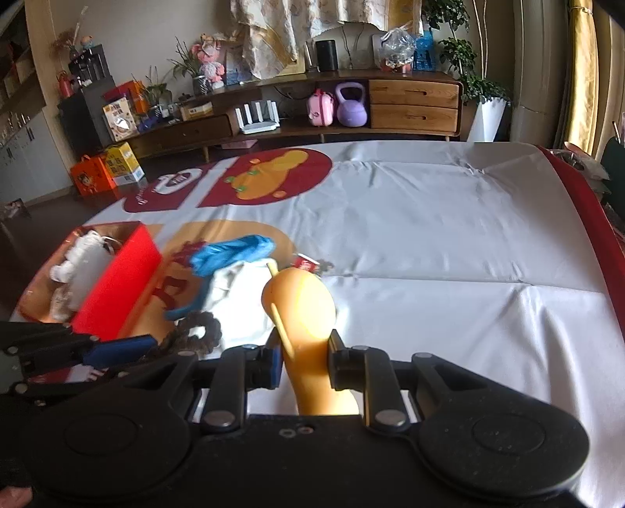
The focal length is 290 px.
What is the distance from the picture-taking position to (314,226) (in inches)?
14.94

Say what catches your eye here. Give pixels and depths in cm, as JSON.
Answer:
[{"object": "yellow rubber chicken toy", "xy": [301, 305], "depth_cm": 13.2}, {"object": "scrunchie", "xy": [197, 330], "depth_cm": 18.6}, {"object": "red box", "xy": [117, 285], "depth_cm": 29.0}]

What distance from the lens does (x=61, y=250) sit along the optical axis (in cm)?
34.7

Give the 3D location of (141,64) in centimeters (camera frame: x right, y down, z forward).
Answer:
(-130.2, -159.0, 160.1)

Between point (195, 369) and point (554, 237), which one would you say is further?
point (554, 237)

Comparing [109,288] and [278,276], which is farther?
[109,288]

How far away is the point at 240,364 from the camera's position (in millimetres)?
83

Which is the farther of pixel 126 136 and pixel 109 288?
pixel 126 136

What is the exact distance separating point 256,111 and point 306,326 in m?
1.890

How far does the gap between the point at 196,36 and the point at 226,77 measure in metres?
0.426

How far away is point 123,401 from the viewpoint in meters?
0.055

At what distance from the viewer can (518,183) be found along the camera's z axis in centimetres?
36.8

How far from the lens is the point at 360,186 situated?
435mm

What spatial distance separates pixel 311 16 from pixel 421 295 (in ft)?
5.679

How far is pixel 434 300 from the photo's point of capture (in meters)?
0.264

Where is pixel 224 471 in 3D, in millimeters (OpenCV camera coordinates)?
(-14, 36, 40)

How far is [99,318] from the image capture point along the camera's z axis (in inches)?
10.19

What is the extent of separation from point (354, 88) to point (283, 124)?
529 millimetres
